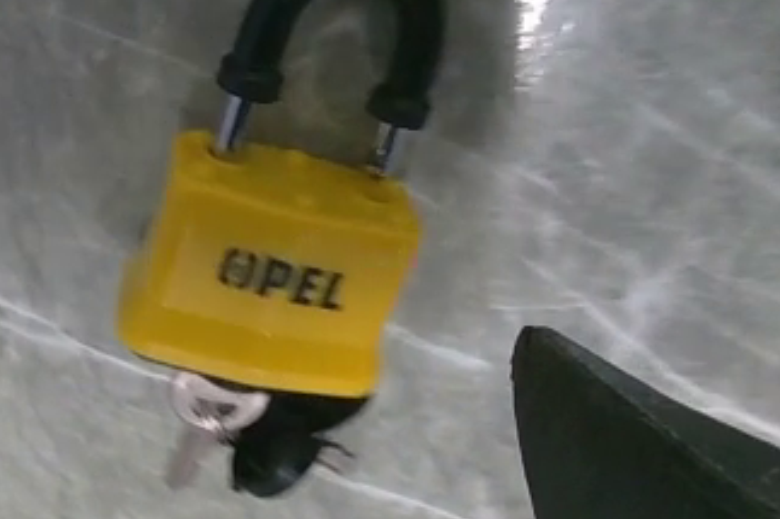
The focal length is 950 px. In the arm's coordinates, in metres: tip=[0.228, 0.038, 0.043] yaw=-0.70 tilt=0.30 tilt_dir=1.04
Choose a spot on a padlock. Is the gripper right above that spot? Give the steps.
Padlock: pixel (269, 271)
Where the gripper would land: (248, 302)
Error right in the image ≈ 0.003 m
Error up in the image ≈ 0.005 m
Image right, in the arm's axes = (cos(yaw), sin(yaw)) = (cos(-0.70), sin(-0.70)) = (0.765, -0.644)
Image up, in the arm's axes = (-sin(yaw), cos(yaw)) = (0.644, 0.765)
Move = error right × image right + error up × image up = 0.003 × (0.765, -0.644) + 0.005 × (0.644, 0.765) = (0.006, 0.002) m
New position = tip + move = (0.228, 0.038) + (0.006, 0.002) = (0.234, 0.040) m
Distance to move = √(0.006² + 0.002²) = 0.006 m
Lined up (within 0.02 m)? 0.006 < 0.02, so yes
